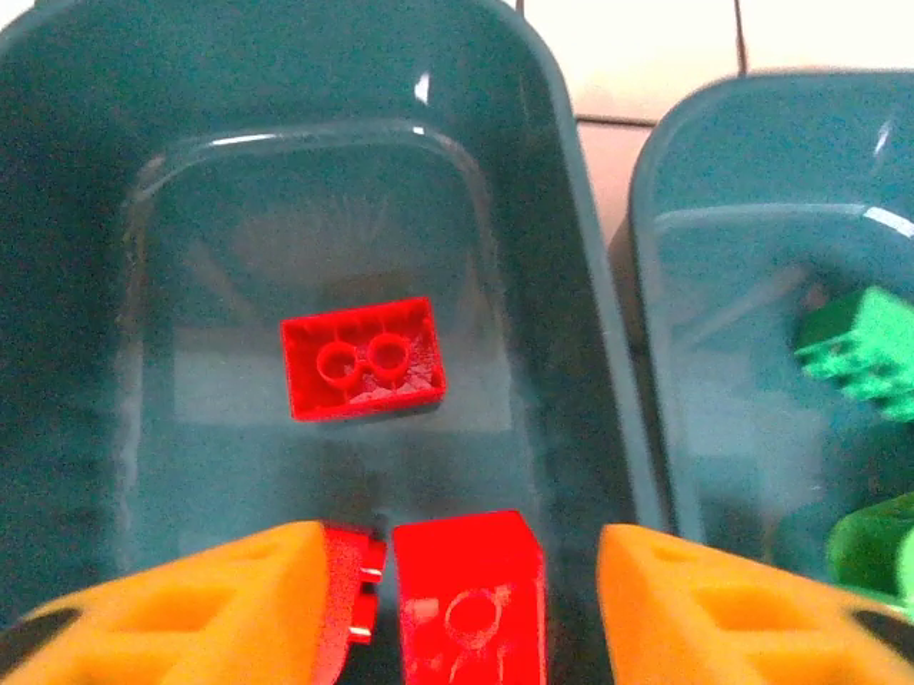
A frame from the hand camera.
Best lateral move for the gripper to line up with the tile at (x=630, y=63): right.
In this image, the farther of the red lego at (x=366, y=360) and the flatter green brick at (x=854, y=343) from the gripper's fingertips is the flatter green brick.
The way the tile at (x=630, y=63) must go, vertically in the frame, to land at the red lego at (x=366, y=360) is down.
